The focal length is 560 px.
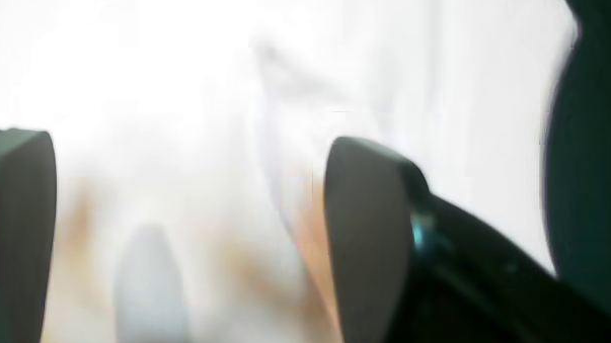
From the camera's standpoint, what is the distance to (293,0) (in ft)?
0.68

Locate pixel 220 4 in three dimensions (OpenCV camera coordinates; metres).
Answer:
(-0.032, -0.061, 0.208)

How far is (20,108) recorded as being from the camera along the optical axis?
198 millimetres

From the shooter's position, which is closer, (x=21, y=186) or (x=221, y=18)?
(x=21, y=186)

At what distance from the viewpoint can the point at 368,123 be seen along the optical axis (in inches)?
7.89

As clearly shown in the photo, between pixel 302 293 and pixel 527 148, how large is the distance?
0.285 ft

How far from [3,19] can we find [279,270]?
0.477 feet

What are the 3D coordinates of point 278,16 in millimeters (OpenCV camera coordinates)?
(-11, -55, 207)

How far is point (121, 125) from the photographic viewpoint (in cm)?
19.7

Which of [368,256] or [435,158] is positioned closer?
[368,256]

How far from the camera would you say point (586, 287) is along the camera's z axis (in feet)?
0.63

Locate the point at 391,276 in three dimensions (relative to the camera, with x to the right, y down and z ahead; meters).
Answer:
(0.012, 0.016, 0.086)

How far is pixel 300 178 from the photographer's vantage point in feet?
0.64

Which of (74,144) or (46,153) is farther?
(74,144)

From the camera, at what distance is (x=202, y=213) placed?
0.625 feet

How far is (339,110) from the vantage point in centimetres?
20.1

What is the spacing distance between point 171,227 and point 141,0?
8.8 centimetres

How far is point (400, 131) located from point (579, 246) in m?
0.07

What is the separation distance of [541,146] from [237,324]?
11.5 cm

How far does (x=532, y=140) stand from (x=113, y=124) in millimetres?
142

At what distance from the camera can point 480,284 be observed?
0.07m
